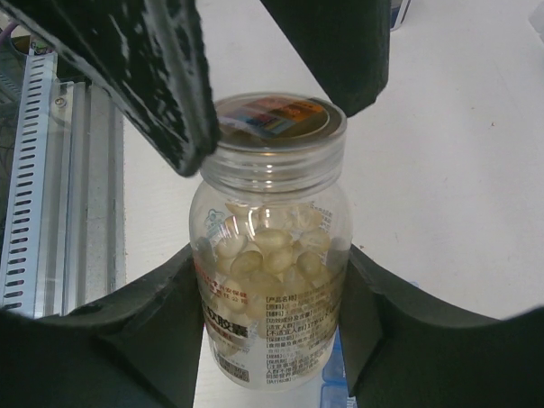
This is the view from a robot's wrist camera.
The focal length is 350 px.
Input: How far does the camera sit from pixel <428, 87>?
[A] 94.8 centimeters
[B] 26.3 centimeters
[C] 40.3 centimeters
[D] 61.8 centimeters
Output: C
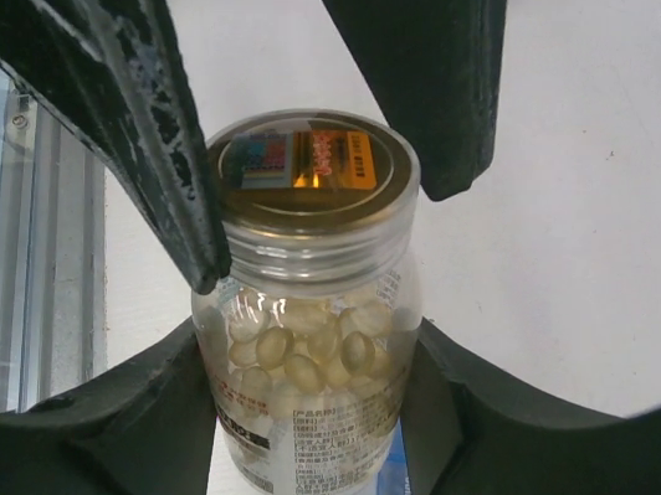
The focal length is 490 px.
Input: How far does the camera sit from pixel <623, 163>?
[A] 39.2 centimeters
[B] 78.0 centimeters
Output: A
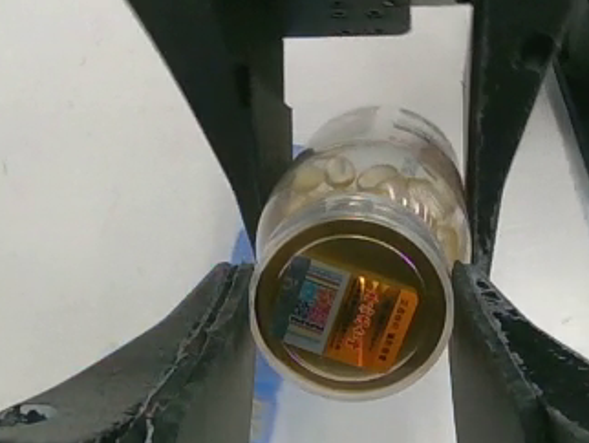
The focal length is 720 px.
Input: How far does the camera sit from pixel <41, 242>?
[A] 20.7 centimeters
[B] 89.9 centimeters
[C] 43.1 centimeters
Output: C
